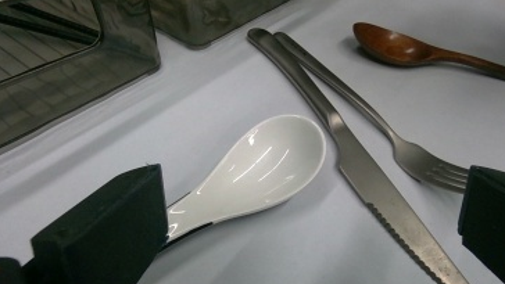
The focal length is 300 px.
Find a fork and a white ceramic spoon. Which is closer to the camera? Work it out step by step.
Fork: at (400, 148), depth ≈ 17.5 cm
White ceramic spoon: at (262, 166), depth ≈ 14.5 cm
Compare the depths: 14.5 < 17.5
Closer to the camera: white ceramic spoon
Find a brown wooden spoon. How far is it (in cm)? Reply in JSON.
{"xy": [436, 53], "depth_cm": 23.1}
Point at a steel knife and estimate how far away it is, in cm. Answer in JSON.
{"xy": [379, 190], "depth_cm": 15.5}
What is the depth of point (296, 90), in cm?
20.2
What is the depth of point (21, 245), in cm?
12.1
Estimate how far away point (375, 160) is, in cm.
17.1
